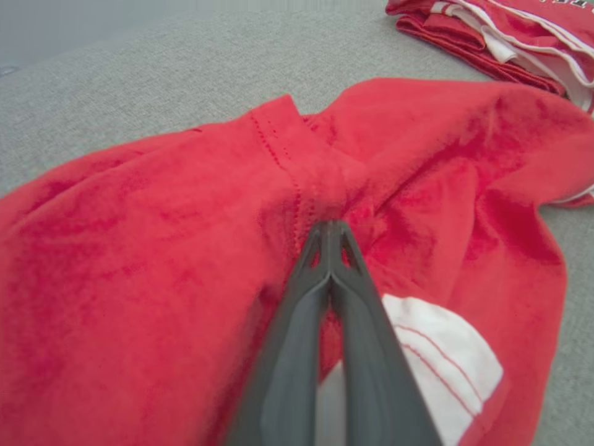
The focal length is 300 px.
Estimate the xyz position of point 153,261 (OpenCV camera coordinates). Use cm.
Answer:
(-3.8, 1.0, 8.3)

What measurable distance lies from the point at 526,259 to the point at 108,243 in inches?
5.63

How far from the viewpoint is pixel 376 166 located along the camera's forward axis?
0.113m

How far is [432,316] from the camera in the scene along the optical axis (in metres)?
0.088

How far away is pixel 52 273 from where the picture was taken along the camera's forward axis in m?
0.077

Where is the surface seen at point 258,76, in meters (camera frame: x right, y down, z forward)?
(-0.023, -0.090, 0.185)

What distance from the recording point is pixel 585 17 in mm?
216

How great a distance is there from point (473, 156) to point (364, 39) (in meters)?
0.145

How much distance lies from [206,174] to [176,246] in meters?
0.027

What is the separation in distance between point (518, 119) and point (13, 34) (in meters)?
0.586

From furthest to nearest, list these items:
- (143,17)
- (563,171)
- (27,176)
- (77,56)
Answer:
(143,17) → (77,56) → (27,176) → (563,171)

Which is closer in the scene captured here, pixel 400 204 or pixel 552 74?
pixel 400 204

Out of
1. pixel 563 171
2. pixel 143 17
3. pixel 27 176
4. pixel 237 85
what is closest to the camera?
pixel 563 171

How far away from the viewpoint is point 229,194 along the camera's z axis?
9.6 centimetres

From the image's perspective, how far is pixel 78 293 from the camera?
7.7 centimetres

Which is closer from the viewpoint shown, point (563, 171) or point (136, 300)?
point (136, 300)

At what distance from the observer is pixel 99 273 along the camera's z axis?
0.262 ft

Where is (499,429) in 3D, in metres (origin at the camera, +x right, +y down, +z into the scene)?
(0.059, 0.061, 0.083)

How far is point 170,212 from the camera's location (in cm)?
9.1

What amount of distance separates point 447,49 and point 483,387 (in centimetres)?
22.2

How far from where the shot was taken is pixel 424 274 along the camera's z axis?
0.332ft

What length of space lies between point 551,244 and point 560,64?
15.6cm
